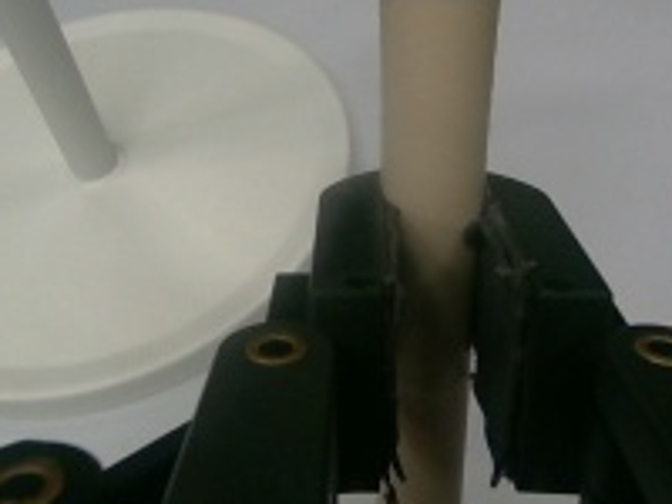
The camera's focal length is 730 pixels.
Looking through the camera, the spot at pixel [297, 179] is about 29 centimeters away.
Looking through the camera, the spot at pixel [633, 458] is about 6 centimeters away.
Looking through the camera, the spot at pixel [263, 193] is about 28 centimeters away.
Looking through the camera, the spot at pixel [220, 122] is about 31 centimeters away.
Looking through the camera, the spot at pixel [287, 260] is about 26 centimeters away.
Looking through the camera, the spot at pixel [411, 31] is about 8 centimeters away.
